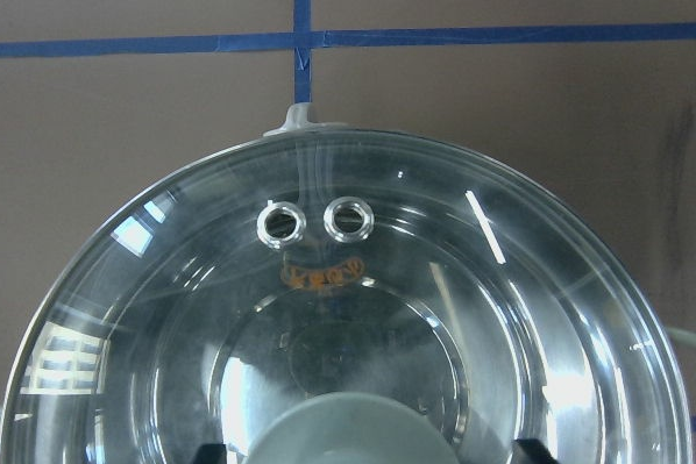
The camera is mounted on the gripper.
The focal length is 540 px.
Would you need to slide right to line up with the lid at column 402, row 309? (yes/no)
Yes
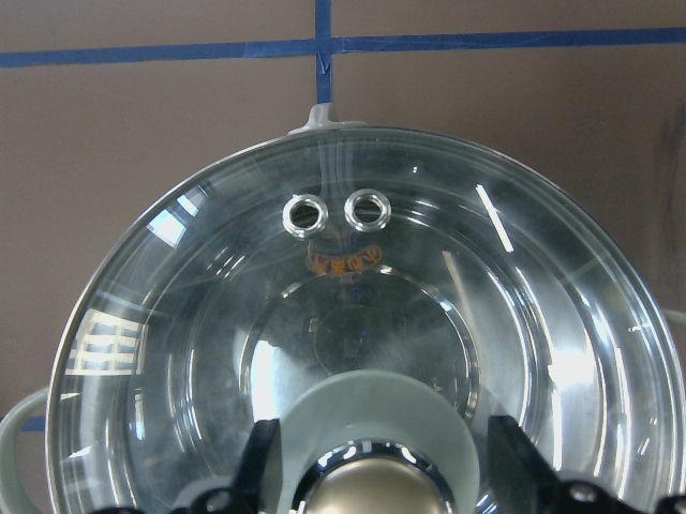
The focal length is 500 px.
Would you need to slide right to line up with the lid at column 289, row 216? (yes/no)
No
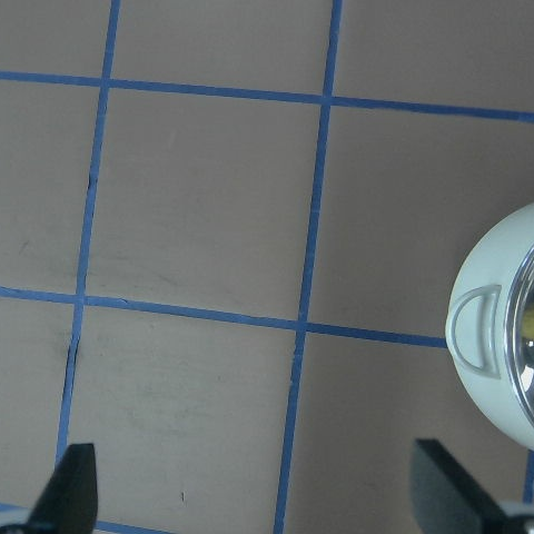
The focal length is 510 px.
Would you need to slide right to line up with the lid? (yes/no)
Yes
